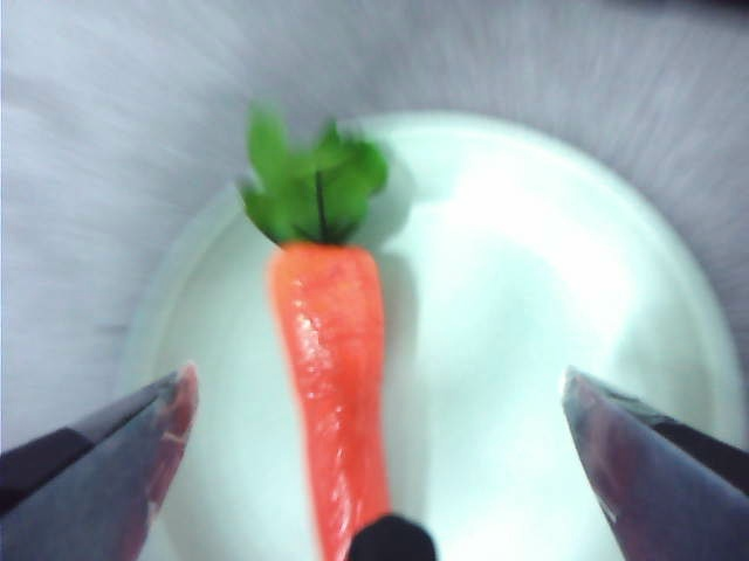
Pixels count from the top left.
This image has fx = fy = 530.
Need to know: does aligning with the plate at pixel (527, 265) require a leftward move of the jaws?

nope

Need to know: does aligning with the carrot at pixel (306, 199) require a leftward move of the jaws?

yep

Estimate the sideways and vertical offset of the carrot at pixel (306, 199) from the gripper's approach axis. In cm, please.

It's 2.5 centimetres to the left and 3.5 centimetres up in the gripper's frame.

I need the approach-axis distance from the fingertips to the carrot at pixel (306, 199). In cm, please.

About 5.2 centimetres along the axis.

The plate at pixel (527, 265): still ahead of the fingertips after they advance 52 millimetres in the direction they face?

yep

